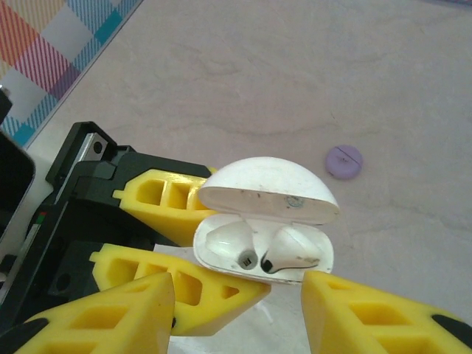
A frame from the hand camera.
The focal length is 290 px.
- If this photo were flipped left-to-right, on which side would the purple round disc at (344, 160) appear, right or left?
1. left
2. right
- 1
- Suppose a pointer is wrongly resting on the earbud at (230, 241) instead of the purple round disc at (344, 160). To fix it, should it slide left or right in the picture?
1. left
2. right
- 2
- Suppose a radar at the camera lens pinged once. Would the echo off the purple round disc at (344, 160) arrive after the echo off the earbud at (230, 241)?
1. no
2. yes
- 2
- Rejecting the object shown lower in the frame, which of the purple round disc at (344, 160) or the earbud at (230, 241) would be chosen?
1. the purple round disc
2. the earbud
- 1
